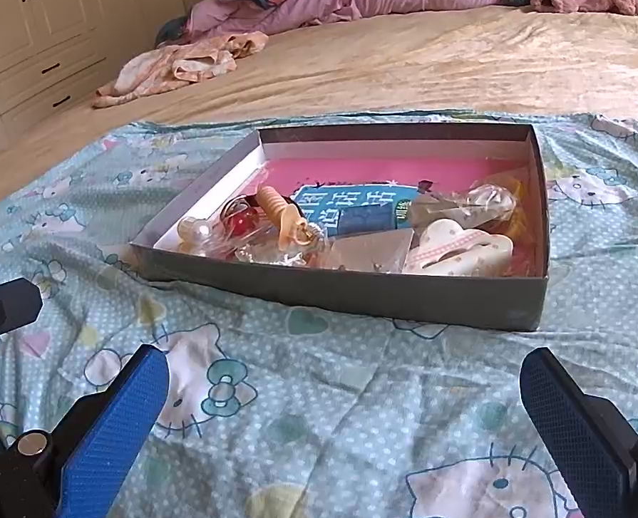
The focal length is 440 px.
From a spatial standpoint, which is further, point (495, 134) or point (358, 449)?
point (495, 134)

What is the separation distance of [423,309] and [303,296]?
77 mm

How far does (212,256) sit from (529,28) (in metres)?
1.022

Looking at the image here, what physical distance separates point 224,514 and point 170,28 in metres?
1.648

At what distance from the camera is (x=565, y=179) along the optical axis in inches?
13.55

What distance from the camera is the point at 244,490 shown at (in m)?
0.194

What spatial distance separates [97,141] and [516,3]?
139.3 centimetres

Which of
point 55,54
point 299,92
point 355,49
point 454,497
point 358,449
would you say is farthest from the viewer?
point 55,54

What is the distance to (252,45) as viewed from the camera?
119.0cm

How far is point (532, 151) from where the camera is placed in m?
0.357

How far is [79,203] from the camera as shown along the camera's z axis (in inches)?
20.41

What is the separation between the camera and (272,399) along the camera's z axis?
0.790ft

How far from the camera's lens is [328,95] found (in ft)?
2.159

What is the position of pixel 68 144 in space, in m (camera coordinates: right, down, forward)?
(-0.559, -0.242, 0.833)

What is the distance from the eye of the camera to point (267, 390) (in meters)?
0.247

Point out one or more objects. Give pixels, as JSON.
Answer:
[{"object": "bed", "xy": [420, 61]}]

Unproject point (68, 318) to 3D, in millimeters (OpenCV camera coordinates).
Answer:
(-214, 53, 328)

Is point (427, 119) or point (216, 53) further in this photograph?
point (216, 53)
